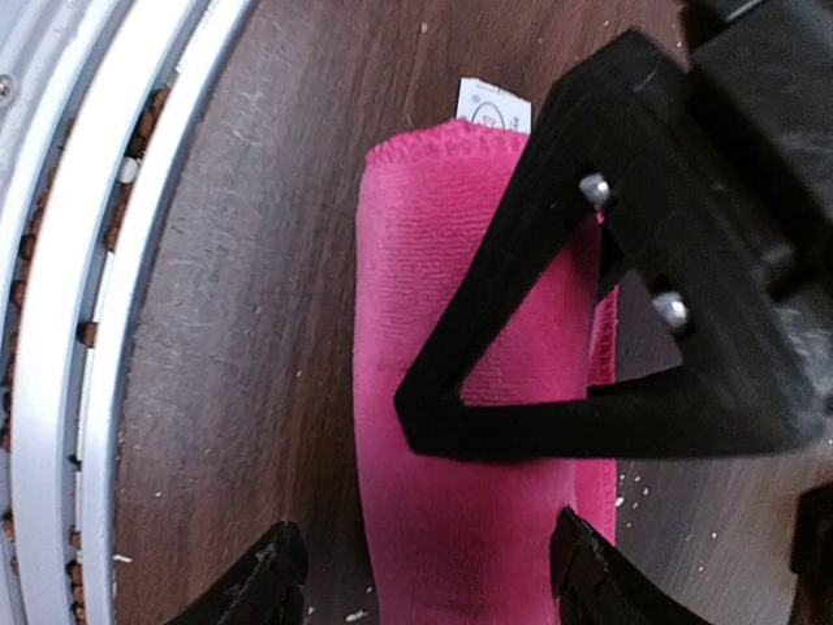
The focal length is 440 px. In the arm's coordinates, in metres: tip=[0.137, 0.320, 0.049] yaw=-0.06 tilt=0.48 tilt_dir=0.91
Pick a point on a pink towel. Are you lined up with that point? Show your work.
Pink towel: pixel (458, 530)
Spot straight below the gripper: (426, 540)
Gap right in the image ≈ 0.007 m
Gap up in the image ≈ 0.003 m
Image right, in the arm's axes = (cos(yaw), sin(yaw)) = (cos(-0.06), sin(-0.06)) = (0.998, -0.060)
Image up, in the arm's axes = (-sin(yaw), cos(yaw)) = (0.060, 0.998)
Move = gap right × image right + gap up × image up = 0.007 × (0.998, -0.060) + 0.003 × (0.060, 0.998) = (0.007, 0.003) m
New position = tip + move = (0.137, 0.320) + (0.007, 0.003) = (0.144, 0.323) m
Distance to move = √(0.007² + 0.003²) = 0.008 m
Lined up (within 0.02 m)? 0.008 < 0.02, so yes
